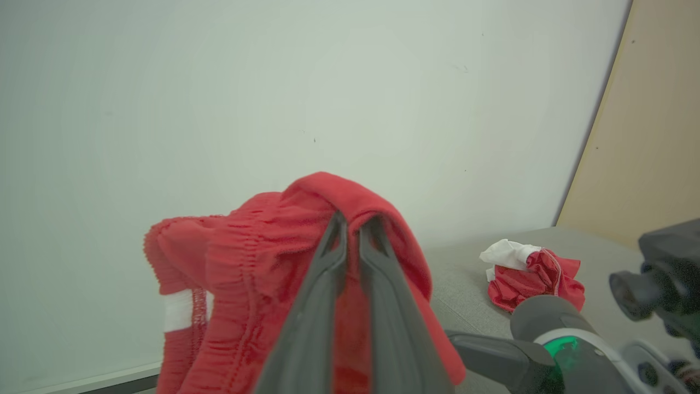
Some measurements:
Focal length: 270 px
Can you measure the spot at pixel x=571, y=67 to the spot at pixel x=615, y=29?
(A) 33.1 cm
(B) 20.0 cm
A
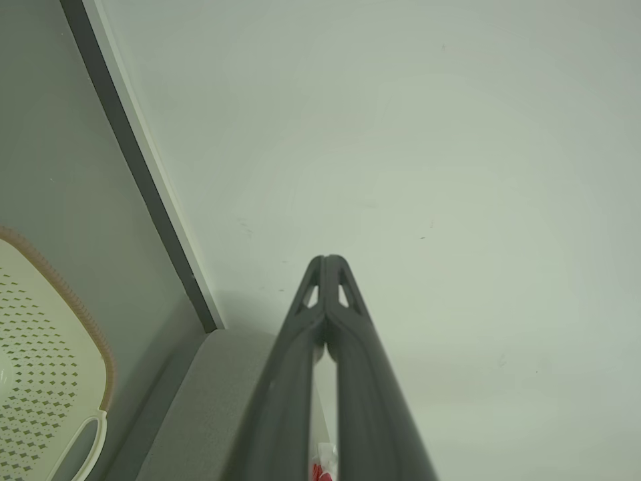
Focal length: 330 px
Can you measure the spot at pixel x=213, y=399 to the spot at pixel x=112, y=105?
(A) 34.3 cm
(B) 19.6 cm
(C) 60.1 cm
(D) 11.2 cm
C
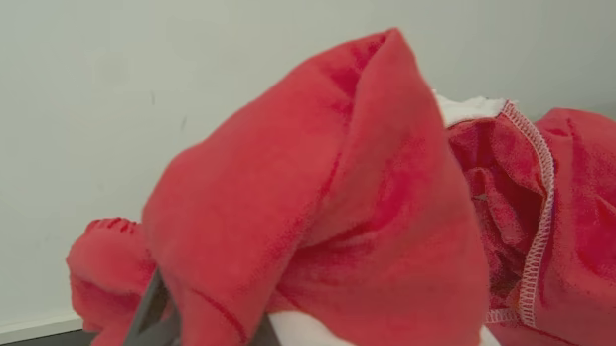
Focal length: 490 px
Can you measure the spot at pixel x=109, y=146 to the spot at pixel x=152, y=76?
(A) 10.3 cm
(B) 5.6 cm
A
